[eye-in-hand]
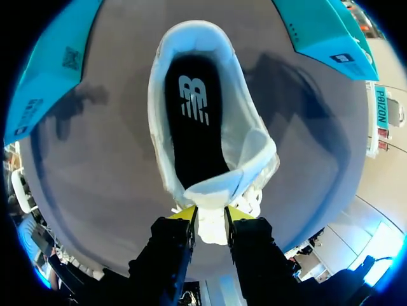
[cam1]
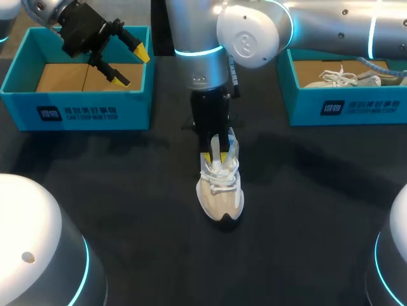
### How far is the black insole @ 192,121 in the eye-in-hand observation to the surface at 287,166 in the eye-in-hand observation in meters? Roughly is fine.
0.20

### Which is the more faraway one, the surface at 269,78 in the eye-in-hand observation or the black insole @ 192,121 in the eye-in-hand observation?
surface at 269,78 in the eye-in-hand observation

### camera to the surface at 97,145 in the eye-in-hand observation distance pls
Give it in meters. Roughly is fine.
0.16

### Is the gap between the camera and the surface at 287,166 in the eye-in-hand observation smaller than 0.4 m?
yes

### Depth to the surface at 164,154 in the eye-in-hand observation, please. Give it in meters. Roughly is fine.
0.09

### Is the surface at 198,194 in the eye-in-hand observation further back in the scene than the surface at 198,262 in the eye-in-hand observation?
no

